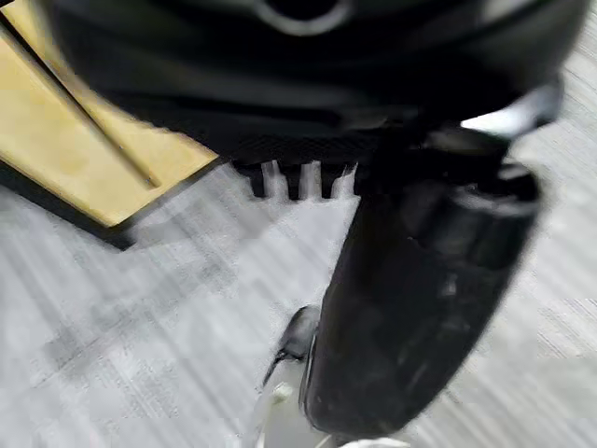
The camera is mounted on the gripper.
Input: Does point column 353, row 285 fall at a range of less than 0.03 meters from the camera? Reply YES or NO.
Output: NO
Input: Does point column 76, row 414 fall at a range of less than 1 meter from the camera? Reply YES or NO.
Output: YES
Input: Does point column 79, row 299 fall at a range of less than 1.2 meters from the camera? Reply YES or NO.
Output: YES
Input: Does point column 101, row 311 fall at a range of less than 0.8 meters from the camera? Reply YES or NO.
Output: YES
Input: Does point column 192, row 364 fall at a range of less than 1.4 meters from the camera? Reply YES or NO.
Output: YES
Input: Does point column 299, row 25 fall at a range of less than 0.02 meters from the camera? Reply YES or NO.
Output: NO
